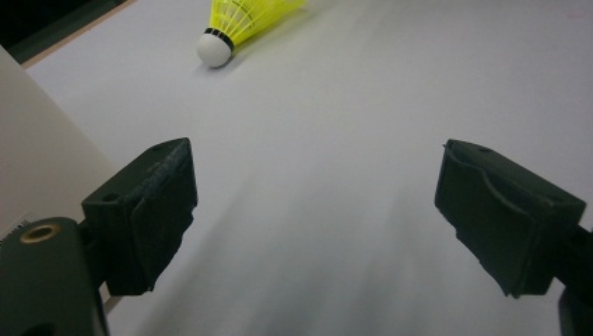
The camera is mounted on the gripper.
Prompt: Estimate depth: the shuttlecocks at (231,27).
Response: 24.7 cm

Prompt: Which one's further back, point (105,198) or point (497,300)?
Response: Point (497,300)

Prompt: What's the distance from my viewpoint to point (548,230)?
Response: 6.2 cm

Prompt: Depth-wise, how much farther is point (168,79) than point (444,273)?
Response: 14.4 cm

